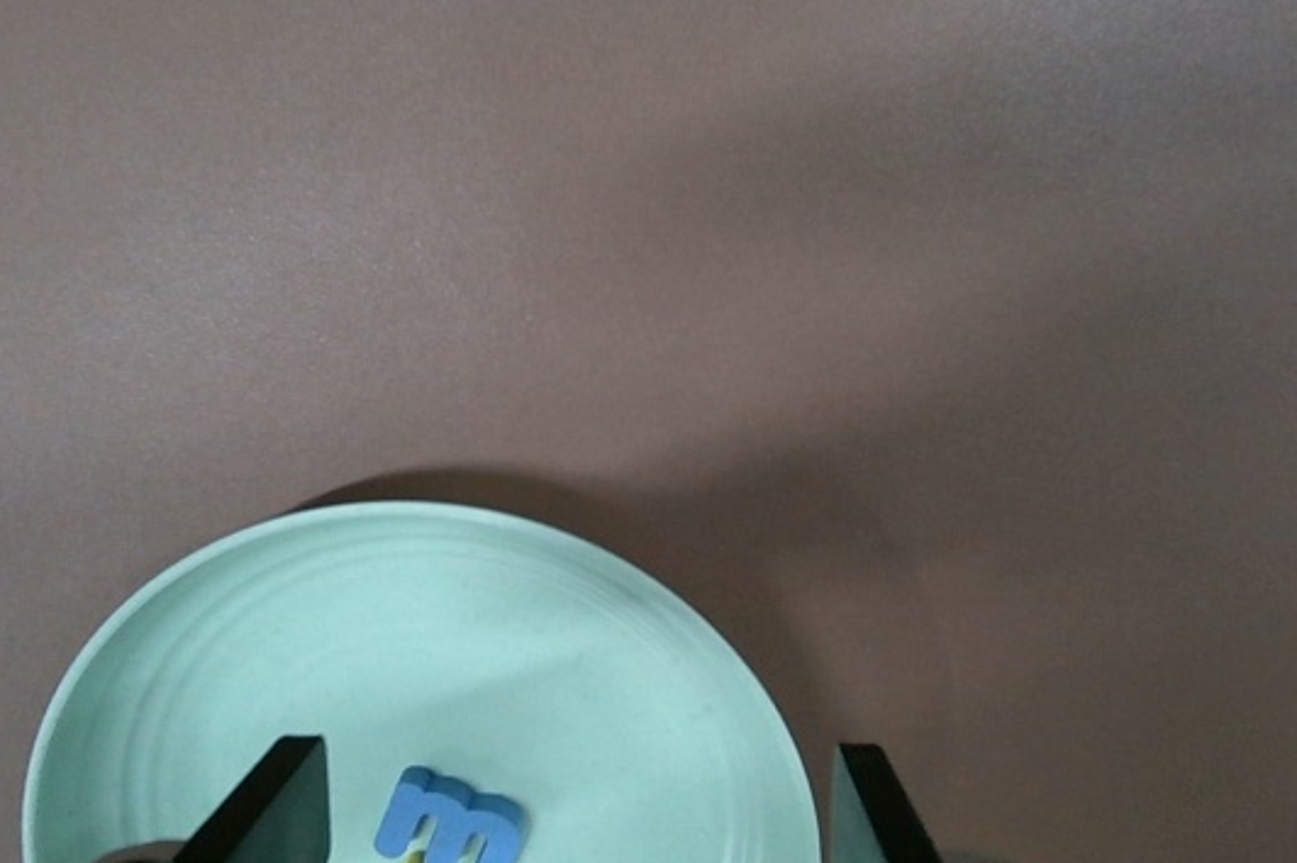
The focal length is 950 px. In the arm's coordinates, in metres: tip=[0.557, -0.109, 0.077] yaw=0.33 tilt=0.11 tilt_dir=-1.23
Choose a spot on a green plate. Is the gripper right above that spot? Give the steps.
Green plate: at (659, 703)
Going straight down, the gripper lands at: (600, 625)
Offset right in the image ≈ 0.015 m
Offset up in the image ≈ -0.023 m
Image right, in the arm's axes = (cos(yaw), sin(yaw)) = (cos(0.33), sin(0.33)) = (0.946, 0.324)
Image up, in the arm's axes = (-sin(yaw), cos(yaw)) = (-0.324, 0.946)
Move = offset right × image right + offset up × image up = 0.015 × (0.946, 0.324) + (-0.023) × (-0.324, 0.946) = (0.022, -0.017) m
Goal = tip + move = (0.557, -0.109) + (0.022, -0.017) = (0.579, -0.126) m
Length of the move = √(0.022² + (-0.017)²) = 0.028 m
Lined up (within 0.02 m)? 0.028 ≥ 0.02, so no
